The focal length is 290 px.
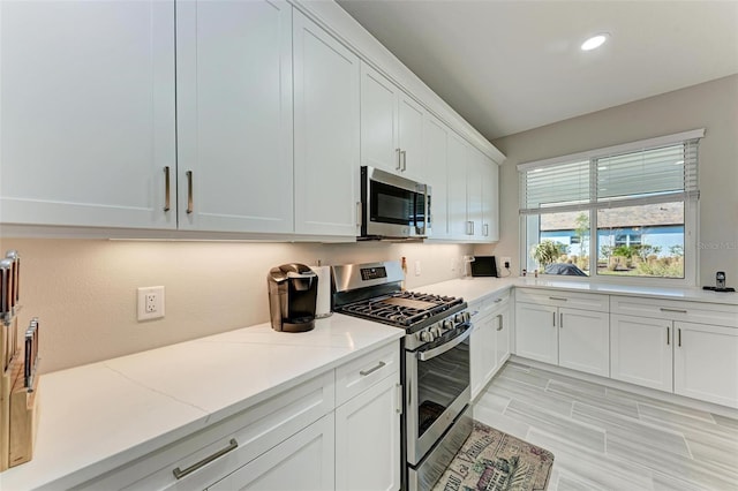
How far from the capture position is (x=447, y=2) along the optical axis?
1745mm

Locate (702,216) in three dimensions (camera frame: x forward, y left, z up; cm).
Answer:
(266, -305, 27)

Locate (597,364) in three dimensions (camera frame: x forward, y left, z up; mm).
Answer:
(2717, -2140, -1116)

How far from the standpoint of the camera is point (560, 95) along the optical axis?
2.82 m

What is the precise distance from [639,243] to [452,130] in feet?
7.56

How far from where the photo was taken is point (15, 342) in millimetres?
682

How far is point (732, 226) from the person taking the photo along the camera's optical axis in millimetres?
2523

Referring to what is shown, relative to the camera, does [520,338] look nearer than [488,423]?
No

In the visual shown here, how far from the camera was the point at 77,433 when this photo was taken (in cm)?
66

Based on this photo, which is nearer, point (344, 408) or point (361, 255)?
point (344, 408)

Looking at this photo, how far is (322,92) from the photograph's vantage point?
145 centimetres

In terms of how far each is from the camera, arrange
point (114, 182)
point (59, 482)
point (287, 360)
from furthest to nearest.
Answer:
1. point (287, 360)
2. point (114, 182)
3. point (59, 482)

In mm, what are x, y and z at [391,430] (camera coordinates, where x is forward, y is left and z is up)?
(1381, -107, -879)

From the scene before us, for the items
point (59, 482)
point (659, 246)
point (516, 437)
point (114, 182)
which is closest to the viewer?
point (59, 482)

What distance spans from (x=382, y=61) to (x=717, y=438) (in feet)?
11.2

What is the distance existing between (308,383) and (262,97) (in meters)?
1.13

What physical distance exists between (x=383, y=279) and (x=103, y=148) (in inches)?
66.7

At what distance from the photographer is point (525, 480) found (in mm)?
1664

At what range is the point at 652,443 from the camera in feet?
6.48

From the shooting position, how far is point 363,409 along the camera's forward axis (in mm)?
1231

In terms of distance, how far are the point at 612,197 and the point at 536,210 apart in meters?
0.72

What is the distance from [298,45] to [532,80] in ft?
7.29

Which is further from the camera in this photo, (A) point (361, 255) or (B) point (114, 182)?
(A) point (361, 255)
